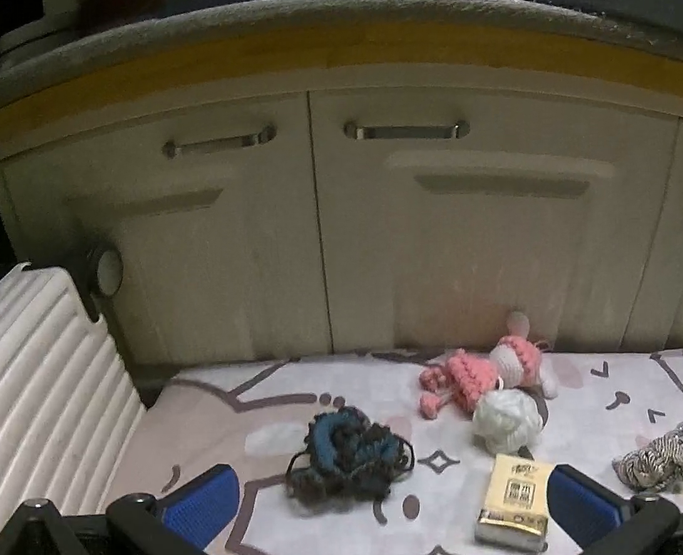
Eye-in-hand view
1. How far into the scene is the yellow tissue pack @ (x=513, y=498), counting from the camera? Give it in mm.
~305mm
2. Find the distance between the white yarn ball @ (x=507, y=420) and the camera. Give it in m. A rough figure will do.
~0.36m
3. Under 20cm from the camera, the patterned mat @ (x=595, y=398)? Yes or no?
no
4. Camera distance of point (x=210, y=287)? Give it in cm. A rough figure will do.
~48cm
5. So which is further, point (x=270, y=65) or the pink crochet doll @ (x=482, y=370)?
the pink crochet doll @ (x=482, y=370)
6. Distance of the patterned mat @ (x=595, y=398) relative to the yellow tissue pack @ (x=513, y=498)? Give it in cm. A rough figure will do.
~19cm
